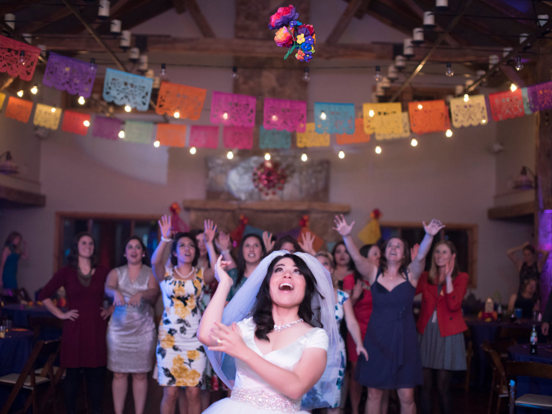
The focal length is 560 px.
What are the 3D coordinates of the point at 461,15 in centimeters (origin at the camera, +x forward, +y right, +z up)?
(568, 189, 196)

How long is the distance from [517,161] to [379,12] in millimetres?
3528

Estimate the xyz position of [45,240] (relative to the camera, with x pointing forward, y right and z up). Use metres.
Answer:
(9.85, -4.12, -0.60)

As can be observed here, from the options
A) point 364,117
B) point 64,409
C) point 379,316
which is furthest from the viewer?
point 364,117

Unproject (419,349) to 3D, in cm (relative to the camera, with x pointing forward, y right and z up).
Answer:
(437, 113, -112)

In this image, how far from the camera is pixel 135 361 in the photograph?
4300mm

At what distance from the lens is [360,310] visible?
459cm

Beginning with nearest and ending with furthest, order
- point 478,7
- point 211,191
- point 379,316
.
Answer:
point 379,316
point 478,7
point 211,191

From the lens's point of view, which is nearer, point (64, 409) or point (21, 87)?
point (64, 409)

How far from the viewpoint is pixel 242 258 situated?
419 centimetres

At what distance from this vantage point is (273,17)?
286 centimetres

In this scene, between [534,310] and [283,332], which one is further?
[534,310]

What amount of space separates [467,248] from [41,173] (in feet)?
25.3

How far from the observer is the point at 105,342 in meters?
4.36

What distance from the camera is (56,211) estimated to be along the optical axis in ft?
32.4

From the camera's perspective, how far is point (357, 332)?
3884 millimetres

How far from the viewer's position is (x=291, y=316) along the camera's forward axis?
233 cm

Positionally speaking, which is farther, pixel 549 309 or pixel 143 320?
pixel 549 309

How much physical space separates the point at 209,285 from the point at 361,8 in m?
6.70

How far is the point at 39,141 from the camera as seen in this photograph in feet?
32.2

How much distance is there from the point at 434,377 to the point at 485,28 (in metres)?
5.70

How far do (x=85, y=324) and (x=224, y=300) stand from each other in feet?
8.04

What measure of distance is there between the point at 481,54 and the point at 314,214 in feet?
11.5
